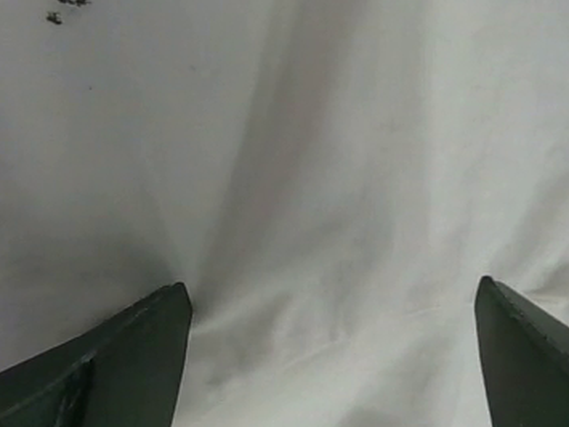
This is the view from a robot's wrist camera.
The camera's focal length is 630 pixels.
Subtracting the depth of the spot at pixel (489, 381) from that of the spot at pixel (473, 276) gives seven centimetres.
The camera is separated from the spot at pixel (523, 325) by eleven centimetres.
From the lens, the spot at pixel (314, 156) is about sixteen centimetres away.
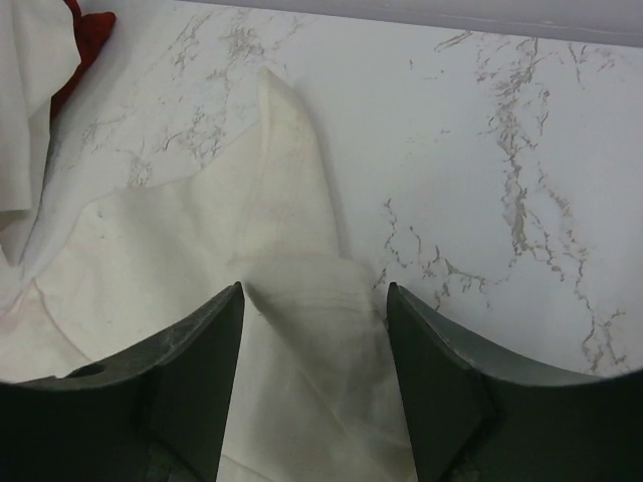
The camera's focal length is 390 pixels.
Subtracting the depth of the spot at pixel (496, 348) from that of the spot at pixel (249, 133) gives twelve centimetres.
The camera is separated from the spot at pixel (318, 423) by fourteen centimetres.
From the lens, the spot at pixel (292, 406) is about fifteen centimetres away.
